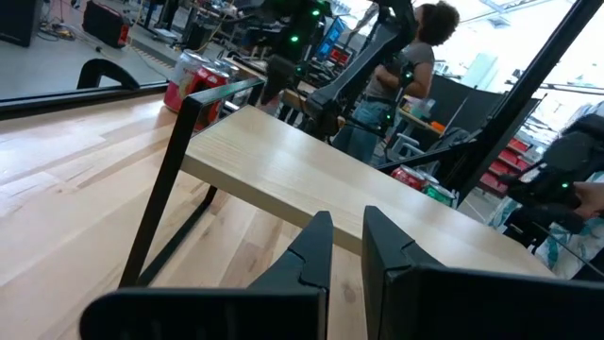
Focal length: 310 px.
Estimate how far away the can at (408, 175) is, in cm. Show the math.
Physical span: about 6.0 cm
Endpoints: (396, 170), (423, 183)
Span in the image = sqrt((423 - 396)^2 + (183 - 170)^2) = 30 px
Depth = focal length * physical span / span in the image = 310 * 6.0 / 30 = 62.0 cm
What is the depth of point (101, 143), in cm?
43.1
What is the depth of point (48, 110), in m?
0.427
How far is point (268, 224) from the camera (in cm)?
45.4
